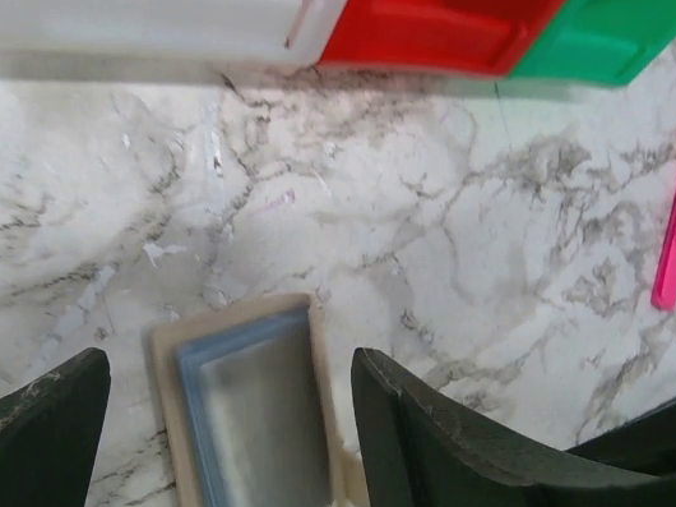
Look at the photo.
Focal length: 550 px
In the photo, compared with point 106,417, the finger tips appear higher.
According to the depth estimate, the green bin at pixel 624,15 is 29 cm from the camera.
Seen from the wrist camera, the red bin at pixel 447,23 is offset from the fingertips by 9 cm to the right.
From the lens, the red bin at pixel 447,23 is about 23 cm away.
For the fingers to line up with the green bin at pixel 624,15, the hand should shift 20 cm to the right.
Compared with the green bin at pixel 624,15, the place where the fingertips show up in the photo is lower.
